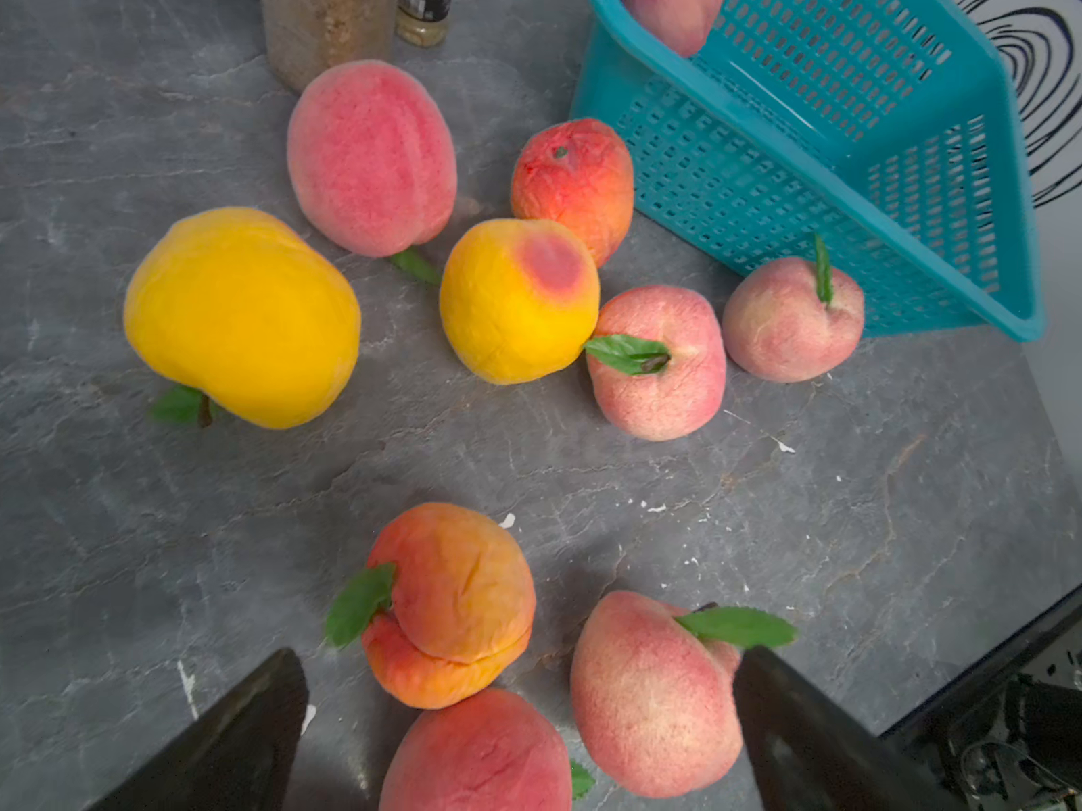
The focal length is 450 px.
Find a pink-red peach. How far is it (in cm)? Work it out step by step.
Position in the image: (370, 150)
Endpoints: (292, 184), (448, 132)
Span in the image = √((448 − 292)² + (184 − 132)²) = 164 px
Actual span ≈ 7.0 cm
Depth = focal length × actual span / span in the image = 450 × 7.0 / 164 = 19.2 cm
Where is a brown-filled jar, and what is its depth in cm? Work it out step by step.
Position in the image: (321, 35)
Endpoints: (267, 45), (390, 45)
Span in the image = 390 − 267 = 123 px
Actual span ≈ 6.0 cm
Depth = focal length × actual span / span in the image = 450 × 6.0 / 123 = 22.0 cm
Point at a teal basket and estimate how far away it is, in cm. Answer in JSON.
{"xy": [835, 125], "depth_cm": 42.5}
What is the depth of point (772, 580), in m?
0.30
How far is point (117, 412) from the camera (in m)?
0.19
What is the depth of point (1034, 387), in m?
0.49
